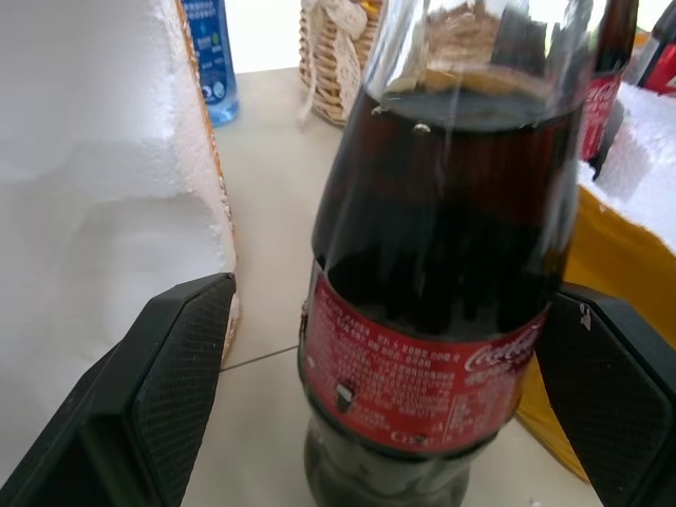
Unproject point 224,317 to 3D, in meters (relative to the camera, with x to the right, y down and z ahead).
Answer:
(-0.026, 0.014, 0.095)

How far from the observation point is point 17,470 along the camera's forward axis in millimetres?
52

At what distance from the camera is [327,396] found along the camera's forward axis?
0.280ft

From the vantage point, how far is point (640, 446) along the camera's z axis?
6.1 cm

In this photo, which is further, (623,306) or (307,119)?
(307,119)

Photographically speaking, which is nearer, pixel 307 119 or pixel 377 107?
pixel 377 107

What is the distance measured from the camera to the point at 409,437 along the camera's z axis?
84 mm

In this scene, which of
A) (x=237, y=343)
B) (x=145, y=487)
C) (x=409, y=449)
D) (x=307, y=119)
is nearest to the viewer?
(x=145, y=487)

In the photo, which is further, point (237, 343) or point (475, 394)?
point (237, 343)

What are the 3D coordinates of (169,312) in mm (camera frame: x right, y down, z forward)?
(-29, 10, 72)

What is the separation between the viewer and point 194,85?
11.7cm

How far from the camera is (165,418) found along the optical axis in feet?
0.211

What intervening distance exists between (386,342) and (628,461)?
41 millimetres

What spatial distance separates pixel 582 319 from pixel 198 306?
7.1 centimetres

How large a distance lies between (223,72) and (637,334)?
378 millimetres

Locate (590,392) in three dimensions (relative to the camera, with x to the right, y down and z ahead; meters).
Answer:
(0.044, 0.024, 0.072)

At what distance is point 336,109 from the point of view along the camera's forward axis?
1.221 ft

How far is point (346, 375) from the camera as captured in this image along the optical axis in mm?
80

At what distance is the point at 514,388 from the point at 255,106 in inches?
15.64

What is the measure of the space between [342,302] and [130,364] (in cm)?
3.5

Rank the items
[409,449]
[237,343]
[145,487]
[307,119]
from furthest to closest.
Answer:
[307,119], [237,343], [409,449], [145,487]

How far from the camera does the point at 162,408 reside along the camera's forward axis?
6.3 centimetres

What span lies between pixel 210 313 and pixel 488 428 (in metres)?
0.063
